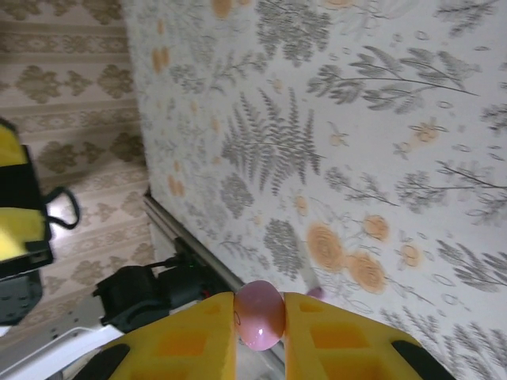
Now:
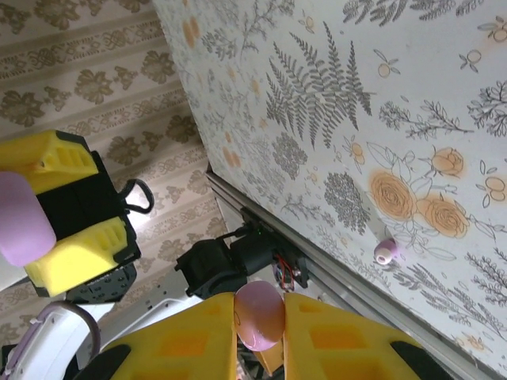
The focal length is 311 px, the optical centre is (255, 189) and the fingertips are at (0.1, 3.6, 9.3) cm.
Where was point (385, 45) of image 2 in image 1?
[338, 120]
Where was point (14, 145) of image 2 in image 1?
out of view
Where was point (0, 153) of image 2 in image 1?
out of view
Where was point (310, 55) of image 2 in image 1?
[273, 111]
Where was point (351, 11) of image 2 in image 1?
[315, 86]
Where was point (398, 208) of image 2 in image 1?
[329, 261]
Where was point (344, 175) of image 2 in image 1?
[286, 223]
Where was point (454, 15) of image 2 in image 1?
[394, 112]
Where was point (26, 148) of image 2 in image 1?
out of view
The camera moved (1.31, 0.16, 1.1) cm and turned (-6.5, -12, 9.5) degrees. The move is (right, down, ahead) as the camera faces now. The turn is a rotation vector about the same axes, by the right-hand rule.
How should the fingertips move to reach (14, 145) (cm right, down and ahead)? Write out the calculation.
Match in image 1: out of view, so can't triangulate
Depth ≈ 14.9 cm
Right of the camera ≈ -11.8 cm
Down from the camera ≈ -2.2 cm
From the fingertips = (right, down, depth) − fingertips = (-11.8, -2.2, 14.9) − (0.1, 3.6, 9.3) = (-11.9, -5.8, 5.6) cm
Between the fingers? no
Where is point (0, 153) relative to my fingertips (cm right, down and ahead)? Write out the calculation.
Match in image 1: out of view, so can't triangulate
Depth ≈ 14.5 cm
Right of the camera ≈ -12.1 cm
Down from the camera ≈ -1.7 cm
From the fingertips = (right, down, depth) − fingertips = (-12.1, -1.7, 14.5) − (0.1, 3.6, 9.3) = (-12.2, -5.3, 5.2) cm
Between the fingers? no
